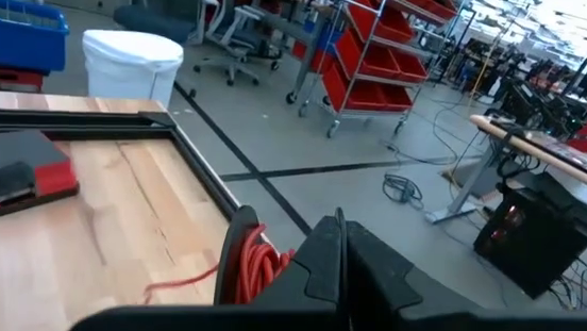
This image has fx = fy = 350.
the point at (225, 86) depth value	3.43 m
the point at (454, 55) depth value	5.38 m
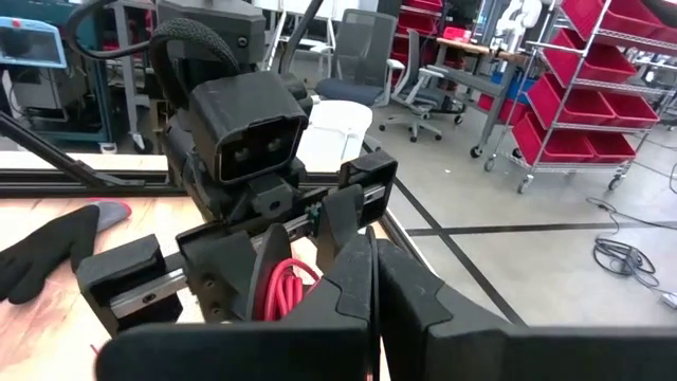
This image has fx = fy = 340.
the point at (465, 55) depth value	3.62 m
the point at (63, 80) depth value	2.10 m
